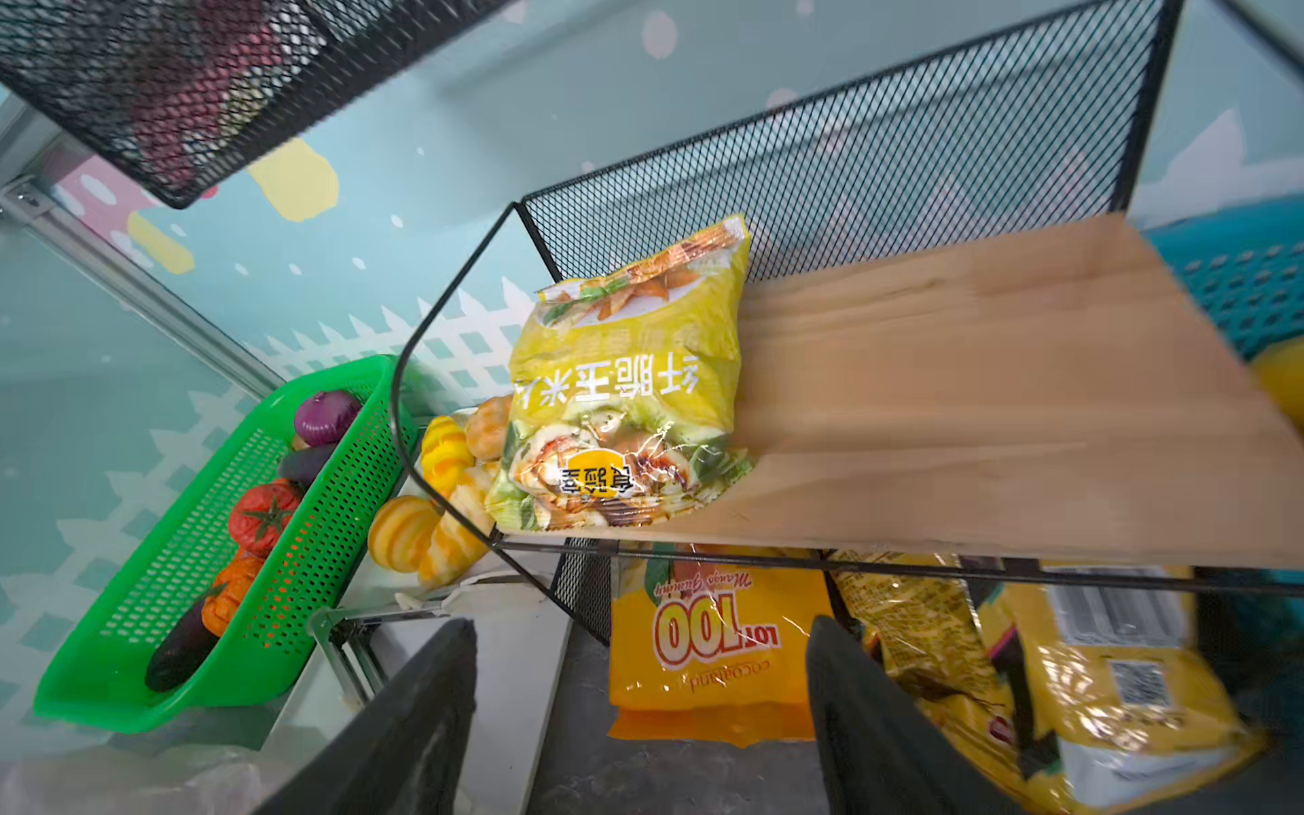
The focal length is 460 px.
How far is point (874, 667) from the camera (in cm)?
7.7
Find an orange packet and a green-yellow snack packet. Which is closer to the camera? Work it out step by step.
Orange packet: pixel (705, 656), depth ~ 24.4 cm
Green-yellow snack packet: pixel (629, 394), depth ~ 18.6 cm
Comparison: 18.6 < 24.4
Answer: green-yellow snack packet
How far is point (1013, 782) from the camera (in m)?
0.20
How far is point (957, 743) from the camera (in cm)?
21.3
